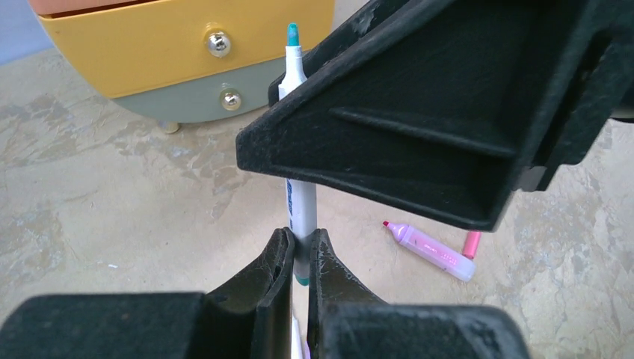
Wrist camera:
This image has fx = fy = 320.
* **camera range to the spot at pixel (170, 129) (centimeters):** 37.9
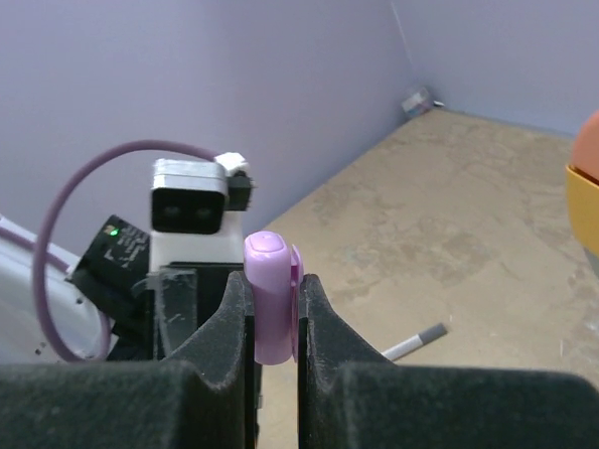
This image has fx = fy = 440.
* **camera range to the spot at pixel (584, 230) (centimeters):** 37.1
